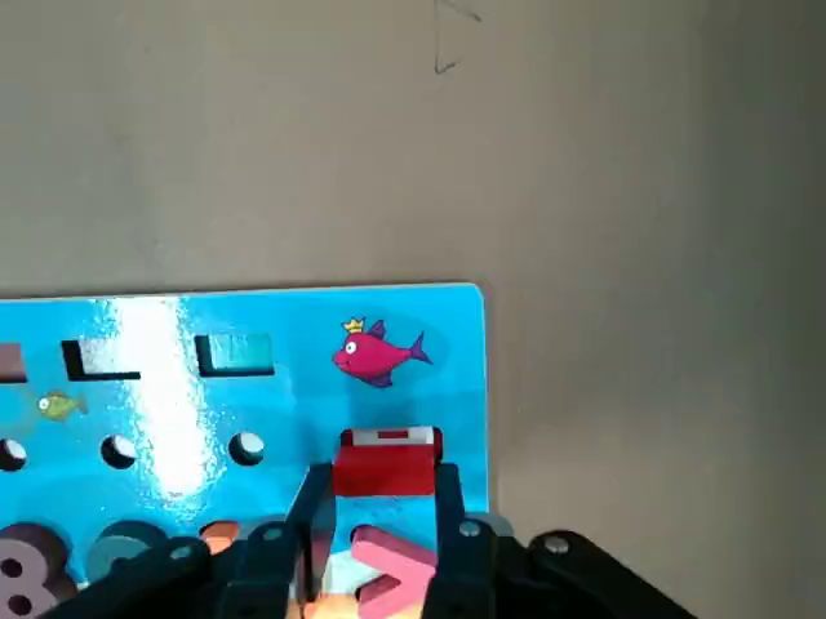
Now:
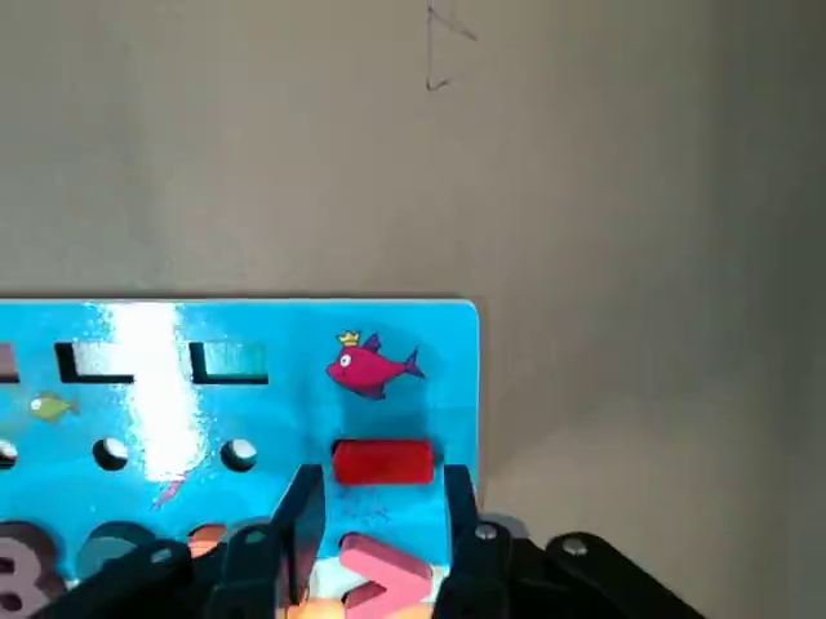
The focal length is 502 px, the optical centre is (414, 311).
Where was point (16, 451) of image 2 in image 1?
[25, 452]
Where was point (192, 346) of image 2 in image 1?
[198, 339]
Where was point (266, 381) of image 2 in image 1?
[272, 371]
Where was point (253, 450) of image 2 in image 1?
[261, 443]
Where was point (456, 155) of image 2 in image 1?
[454, 137]
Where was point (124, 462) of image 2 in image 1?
[132, 460]
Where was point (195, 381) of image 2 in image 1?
[202, 374]
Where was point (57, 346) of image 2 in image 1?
[64, 344]
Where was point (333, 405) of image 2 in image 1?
[340, 394]
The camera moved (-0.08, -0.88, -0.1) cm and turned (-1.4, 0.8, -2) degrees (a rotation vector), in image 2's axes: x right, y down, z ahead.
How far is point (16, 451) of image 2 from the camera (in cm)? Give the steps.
In image 1: (25, 452)
Lens distortion: small
Corrected for the turn = (25, 452) rotated by (1.4, -0.8, 2) degrees = (12, 427)
Parallax in y = 427 - 451 = -24 px
Pixels from centre = 427 - 311 = 116 px
Depth = (focal length * move down - pixels from centre * move ahead) / parallax = (502 * (-0.88) - 116 * (-0.1)) / (-24) = (-441.76 - (-11.6)) / (-24) = -430.16 / (-24) = 17.9 cm
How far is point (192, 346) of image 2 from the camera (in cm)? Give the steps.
In image 1: (198, 339)
Lens distortion: small
Corrected for the turn = (198, 339) rotated by (1.4, -0.8, 2) degrees = (189, 319)
Parallax in y = 319 - 346 = -27 px
Pixels from centre = 319 - 311 = 8 px
Depth = (focal length * move down - pixels from centre * move ahead) / parallax = (502 * (-0.88) - 8 * (-0.1)) / (-27) = (-441.76 - (-0.8)) / (-27) = -440.96 / (-27) = 16.3 cm
